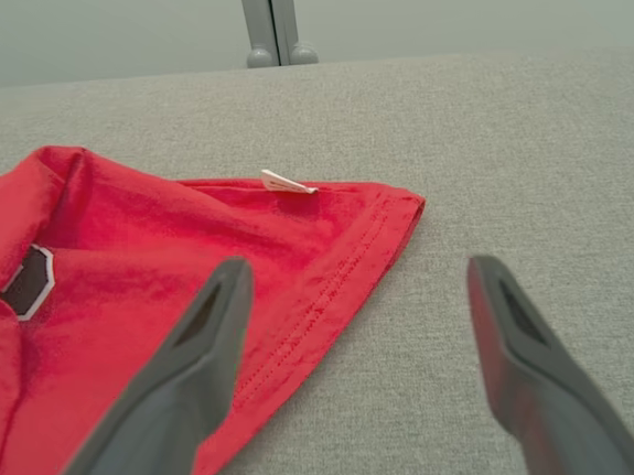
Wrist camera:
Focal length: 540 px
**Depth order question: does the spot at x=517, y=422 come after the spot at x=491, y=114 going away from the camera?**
nope

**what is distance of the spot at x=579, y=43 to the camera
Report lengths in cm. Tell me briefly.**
77.9 centimeters from the camera.

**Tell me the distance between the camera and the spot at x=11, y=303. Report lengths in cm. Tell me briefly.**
26.3 centimeters or so.

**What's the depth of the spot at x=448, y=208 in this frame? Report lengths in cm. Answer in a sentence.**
The camera is 30.9 centimeters from the spot at x=448, y=208.

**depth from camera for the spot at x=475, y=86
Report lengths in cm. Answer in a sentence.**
I'd estimate 42.2 centimeters.

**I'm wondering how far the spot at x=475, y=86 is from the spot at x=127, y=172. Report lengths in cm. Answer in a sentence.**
I get 27.1 centimeters.

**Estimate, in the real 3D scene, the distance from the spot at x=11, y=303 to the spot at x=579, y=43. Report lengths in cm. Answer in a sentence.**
The distance is about 80.8 centimeters.

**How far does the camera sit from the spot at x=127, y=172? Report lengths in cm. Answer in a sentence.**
I'd estimate 30.9 centimeters.

